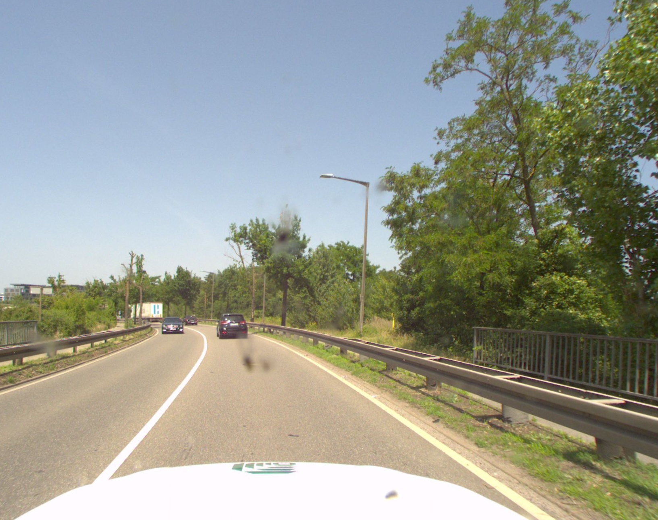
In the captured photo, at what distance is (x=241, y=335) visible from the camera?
22.6 m

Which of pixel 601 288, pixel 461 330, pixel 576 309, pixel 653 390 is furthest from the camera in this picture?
pixel 461 330

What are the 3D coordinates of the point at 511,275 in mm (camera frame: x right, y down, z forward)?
(5055, 531, 12400)

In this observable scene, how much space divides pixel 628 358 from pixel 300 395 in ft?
17.2

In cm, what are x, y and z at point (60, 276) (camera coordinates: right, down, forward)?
(-3427, 173, 4482)

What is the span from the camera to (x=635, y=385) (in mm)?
6850

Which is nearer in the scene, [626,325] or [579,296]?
[626,325]

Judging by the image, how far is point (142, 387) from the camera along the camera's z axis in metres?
7.47

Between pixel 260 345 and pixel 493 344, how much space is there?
1093cm

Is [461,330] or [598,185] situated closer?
[598,185]

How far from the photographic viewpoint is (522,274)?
11462 mm

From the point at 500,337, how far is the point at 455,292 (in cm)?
370

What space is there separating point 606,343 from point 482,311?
5751 millimetres

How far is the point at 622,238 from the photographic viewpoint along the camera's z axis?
7529 mm

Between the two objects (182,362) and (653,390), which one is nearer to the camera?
(653,390)

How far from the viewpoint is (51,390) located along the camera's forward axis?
6.99m

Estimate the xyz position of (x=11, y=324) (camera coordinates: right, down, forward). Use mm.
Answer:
(-11992, 2275, 12774)

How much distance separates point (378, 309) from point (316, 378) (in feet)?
71.0

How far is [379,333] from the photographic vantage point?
1917cm

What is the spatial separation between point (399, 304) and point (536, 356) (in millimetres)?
8594

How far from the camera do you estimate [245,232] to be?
25.9 meters

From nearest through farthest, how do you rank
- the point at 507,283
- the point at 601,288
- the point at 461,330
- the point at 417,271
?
the point at 601,288 → the point at 507,283 → the point at 461,330 → the point at 417,271

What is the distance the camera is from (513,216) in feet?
46.1
